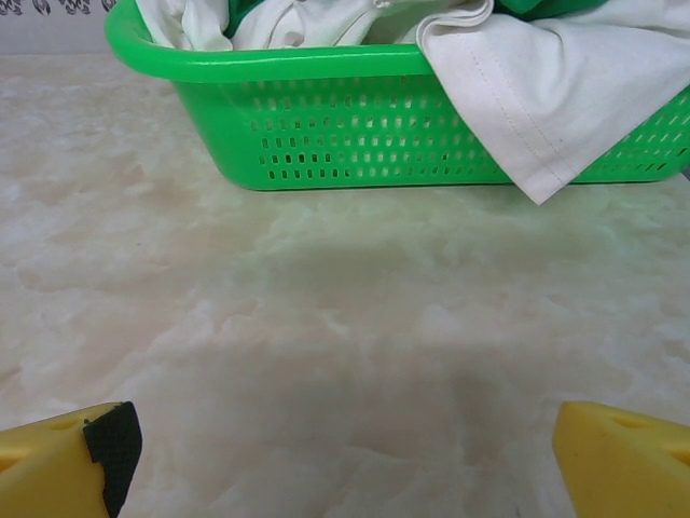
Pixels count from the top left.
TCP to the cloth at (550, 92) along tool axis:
11 centimetres.
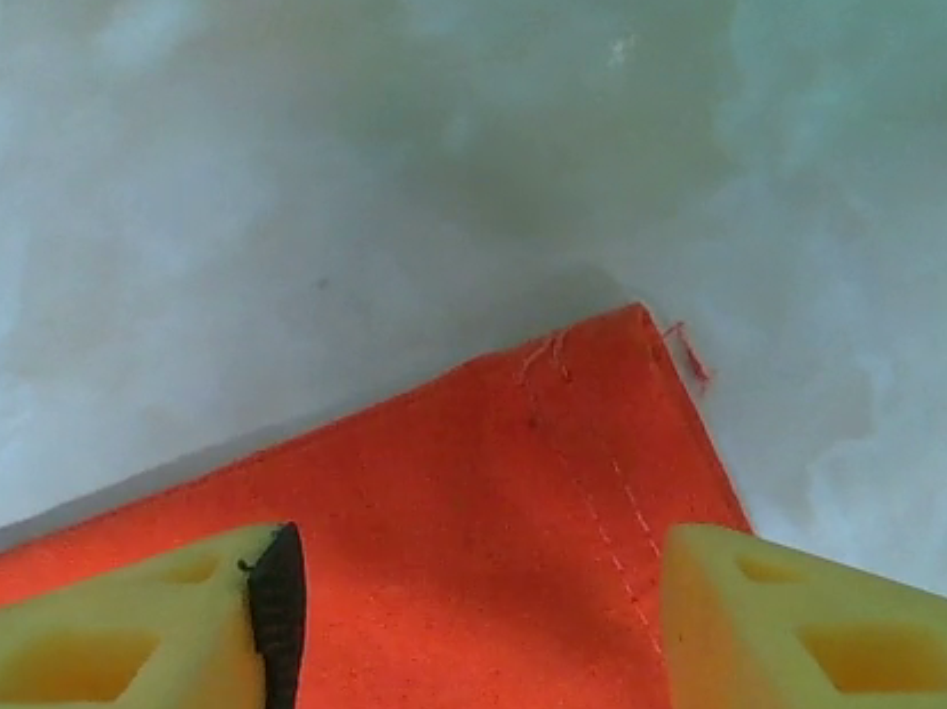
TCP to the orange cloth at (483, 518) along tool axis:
3 centimetres.
